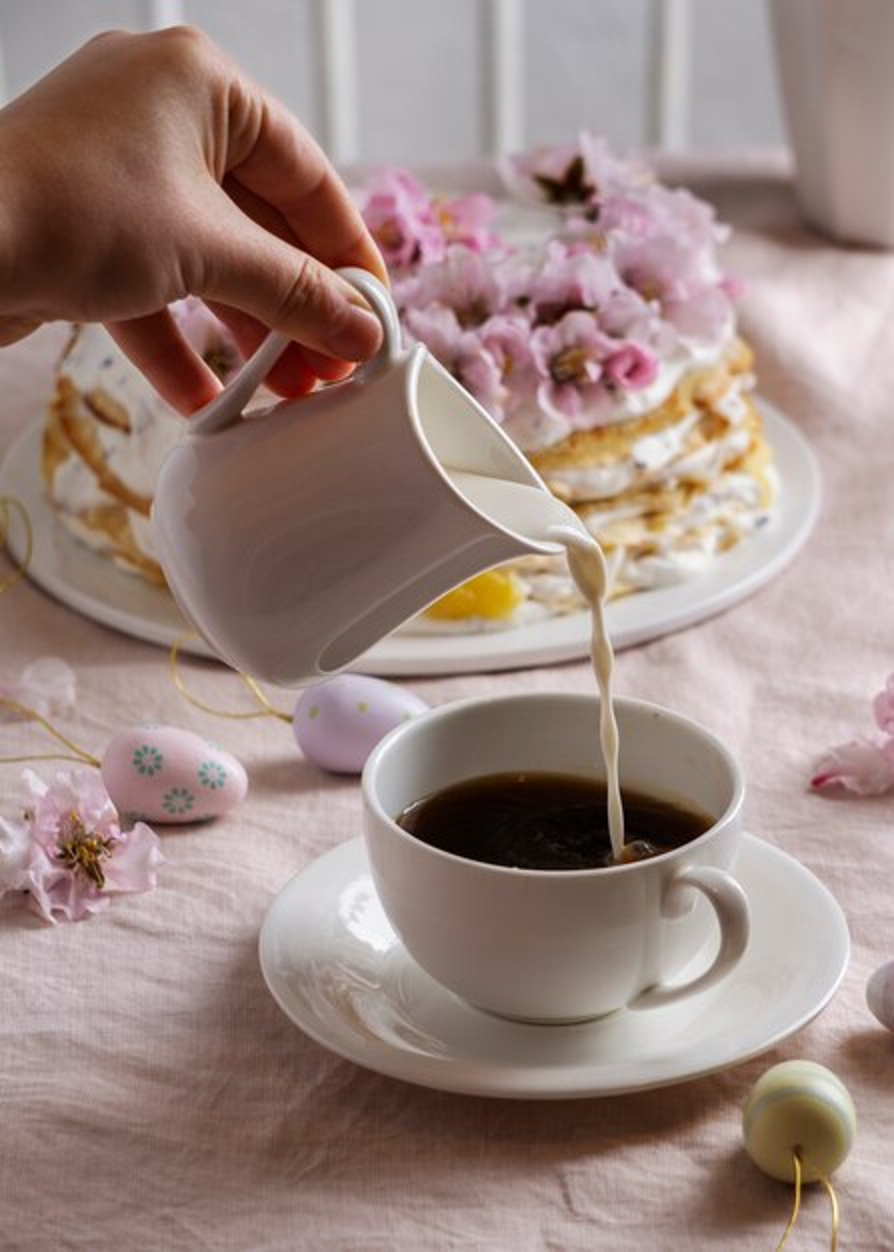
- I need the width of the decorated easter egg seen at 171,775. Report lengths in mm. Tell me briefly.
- Around 26 millimeters across.
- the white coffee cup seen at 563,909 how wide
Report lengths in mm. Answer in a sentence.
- That'd be about 93 millimeters.
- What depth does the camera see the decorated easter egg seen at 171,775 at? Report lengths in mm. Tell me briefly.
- Looks like 796 millimeters.
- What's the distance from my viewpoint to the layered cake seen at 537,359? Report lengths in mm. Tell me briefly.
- About 940 millimeters.
